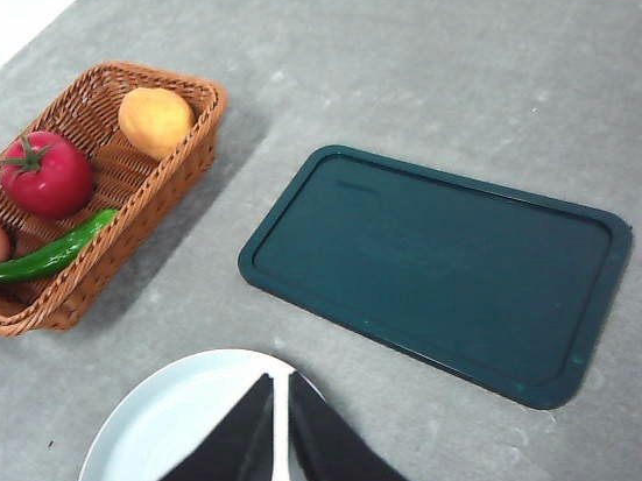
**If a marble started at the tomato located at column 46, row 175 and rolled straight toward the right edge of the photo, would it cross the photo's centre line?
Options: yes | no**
yes

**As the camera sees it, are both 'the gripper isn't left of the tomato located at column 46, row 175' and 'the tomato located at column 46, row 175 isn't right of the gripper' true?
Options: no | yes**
yes

